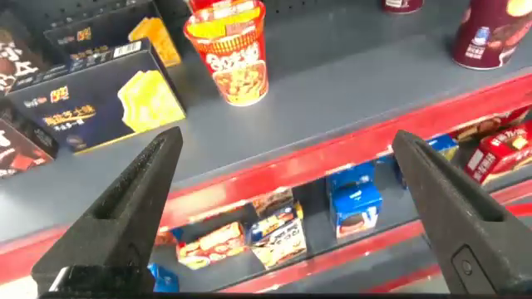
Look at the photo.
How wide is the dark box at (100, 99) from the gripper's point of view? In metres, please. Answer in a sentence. A gripper closing on the dark box at (100, 99) needs an opening of about 0.106 metres.
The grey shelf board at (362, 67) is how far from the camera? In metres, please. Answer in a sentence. The distance from the camera to the grey shelf board at (362, 67) is 0.374 metres.
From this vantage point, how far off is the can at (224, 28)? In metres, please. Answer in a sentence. In this image, the depth of the can at (224, 28) is roughly 0.285 metres.
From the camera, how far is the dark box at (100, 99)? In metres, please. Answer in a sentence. Along the camera's viewing axis, the dark box at (100, 99) is 0.309 metres out.
